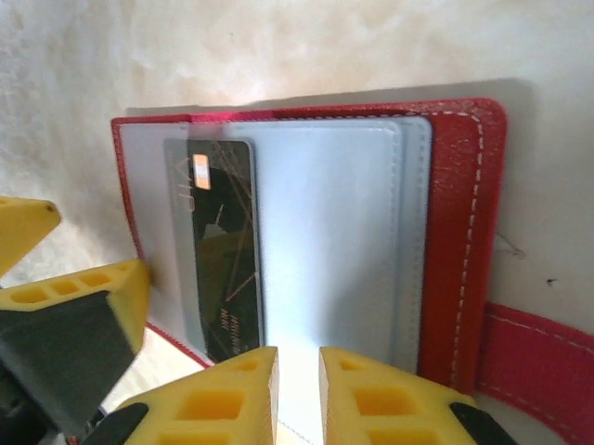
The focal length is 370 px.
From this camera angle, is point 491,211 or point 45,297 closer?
point 491,211

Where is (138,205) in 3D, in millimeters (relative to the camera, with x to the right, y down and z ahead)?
(-73, -10, 168)

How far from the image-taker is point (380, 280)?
0.294 feet

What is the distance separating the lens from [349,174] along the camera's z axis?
3.49 inches

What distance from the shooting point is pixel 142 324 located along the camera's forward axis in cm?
15.7

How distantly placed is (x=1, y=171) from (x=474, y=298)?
17.94 inches

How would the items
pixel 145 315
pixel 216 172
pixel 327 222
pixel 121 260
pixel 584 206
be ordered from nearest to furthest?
1. pixel 584 206
2. pixel 327 222
3. pixel 216 172
4. pixel 145 315
5. pixel 121 260

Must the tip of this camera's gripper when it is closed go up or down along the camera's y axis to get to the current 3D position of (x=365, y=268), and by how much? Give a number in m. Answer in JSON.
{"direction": "up", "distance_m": 0.025}

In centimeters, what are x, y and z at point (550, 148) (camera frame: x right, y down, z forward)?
(4.6, -1.4, 6.5)

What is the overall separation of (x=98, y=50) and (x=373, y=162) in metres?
0.162

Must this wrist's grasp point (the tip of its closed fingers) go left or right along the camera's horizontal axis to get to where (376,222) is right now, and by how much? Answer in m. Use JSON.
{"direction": "right", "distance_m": 0.018}

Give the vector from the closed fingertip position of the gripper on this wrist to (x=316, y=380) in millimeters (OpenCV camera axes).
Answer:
(6, 13, 20)

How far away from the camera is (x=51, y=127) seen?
24.2 cm

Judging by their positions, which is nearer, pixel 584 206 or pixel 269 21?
pixel 584 206

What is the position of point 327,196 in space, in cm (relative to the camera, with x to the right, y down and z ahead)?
(0.8, -0.8, 9.4)

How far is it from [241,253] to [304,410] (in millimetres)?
56

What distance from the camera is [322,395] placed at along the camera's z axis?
8.8 centimetres

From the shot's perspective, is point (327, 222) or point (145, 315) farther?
point (145, 315)

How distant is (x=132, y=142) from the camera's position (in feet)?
0.515

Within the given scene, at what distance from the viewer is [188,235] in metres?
0.143

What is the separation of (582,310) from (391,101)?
56 millimetres

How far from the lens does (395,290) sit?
0.088 metres

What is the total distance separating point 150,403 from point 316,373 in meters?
0.060

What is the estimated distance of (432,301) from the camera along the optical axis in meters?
0.083

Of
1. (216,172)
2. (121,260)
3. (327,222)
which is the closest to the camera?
(327,222)

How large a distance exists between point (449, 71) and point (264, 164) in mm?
53

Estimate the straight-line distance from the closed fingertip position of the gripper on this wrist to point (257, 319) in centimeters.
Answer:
3.5
